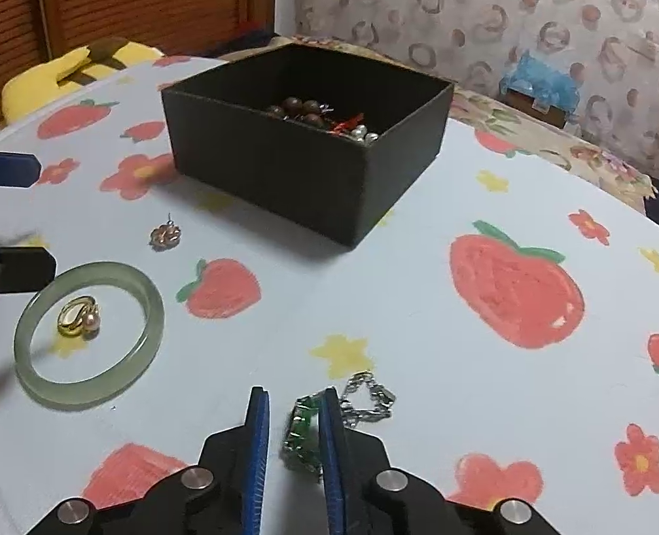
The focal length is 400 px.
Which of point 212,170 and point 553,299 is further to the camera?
point 212,170

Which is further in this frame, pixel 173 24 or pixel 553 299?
pixel 173 24

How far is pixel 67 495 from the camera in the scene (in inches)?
3.90

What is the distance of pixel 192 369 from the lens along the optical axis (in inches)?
5.57

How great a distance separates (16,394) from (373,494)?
0.15 m

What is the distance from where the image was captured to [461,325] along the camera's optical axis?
16.7 cm

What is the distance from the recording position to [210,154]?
0.21 metres

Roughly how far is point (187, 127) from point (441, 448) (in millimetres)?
198

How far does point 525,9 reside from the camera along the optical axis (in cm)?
146.3

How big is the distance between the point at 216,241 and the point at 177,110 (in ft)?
0.26

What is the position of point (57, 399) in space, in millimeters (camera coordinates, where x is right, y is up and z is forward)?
(-104, -49, 123)

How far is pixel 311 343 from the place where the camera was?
0.15 meters

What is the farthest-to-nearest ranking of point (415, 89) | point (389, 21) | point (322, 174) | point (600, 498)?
1. point (389, 21)
2. point (415, 89)
3. point (322, 174)
4. point (600, 498)

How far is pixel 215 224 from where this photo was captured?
0.20 m

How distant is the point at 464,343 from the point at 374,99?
18.1 centimetres

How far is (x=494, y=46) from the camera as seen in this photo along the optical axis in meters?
1.66

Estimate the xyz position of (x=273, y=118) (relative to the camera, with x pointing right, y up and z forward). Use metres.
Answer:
(-0.024, 0.066, 0.169)

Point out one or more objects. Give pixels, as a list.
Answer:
- green-and-silver pendant chain (306,431)
